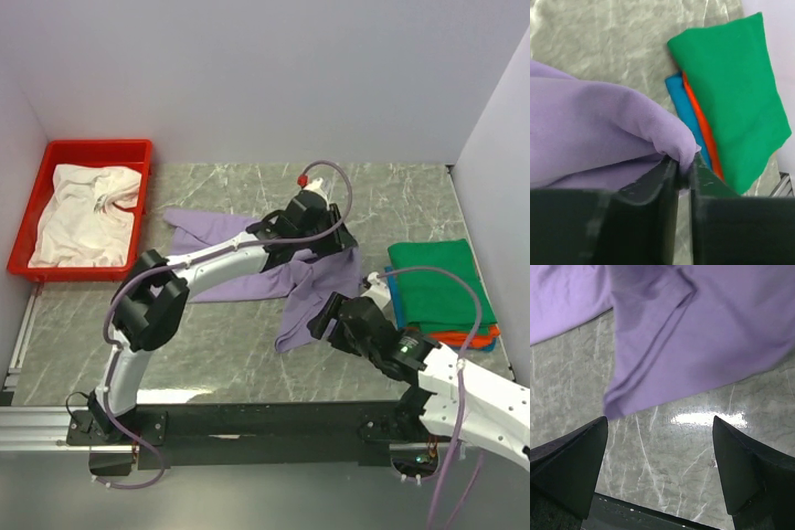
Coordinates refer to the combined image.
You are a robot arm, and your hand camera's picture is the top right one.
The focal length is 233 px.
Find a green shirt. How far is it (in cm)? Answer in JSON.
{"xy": [738, 98], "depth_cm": 32.3}
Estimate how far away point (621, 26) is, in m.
0.280
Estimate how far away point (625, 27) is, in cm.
28.3
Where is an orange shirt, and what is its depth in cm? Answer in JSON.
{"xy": [707, 141], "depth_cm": 33.2}
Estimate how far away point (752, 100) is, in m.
0.350
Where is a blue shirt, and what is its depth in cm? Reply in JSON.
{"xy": [683, 104], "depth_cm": 32.8}
